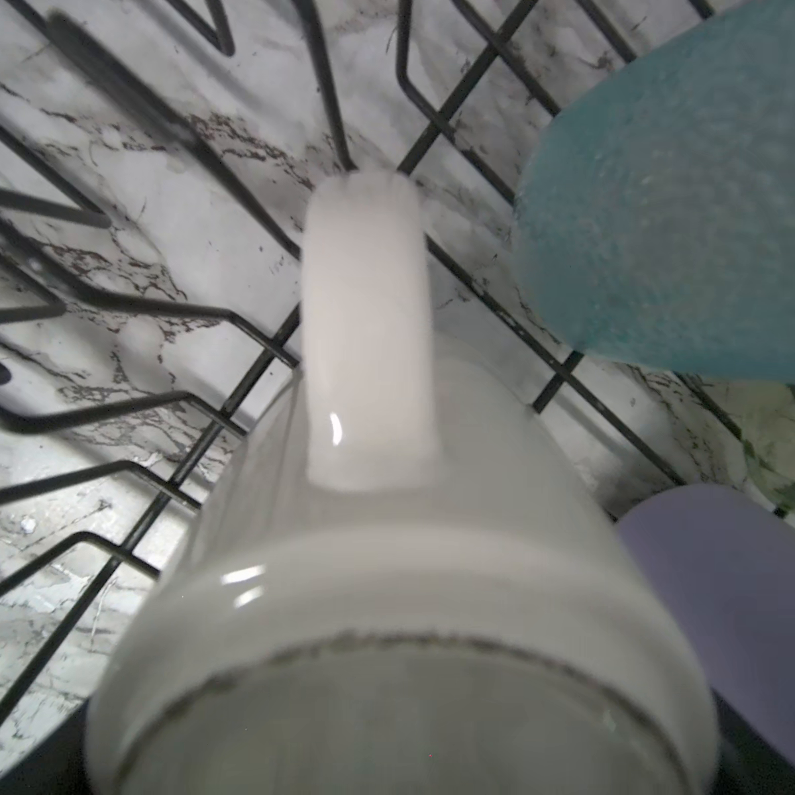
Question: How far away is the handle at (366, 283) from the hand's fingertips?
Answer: It measures 7.3 cm.

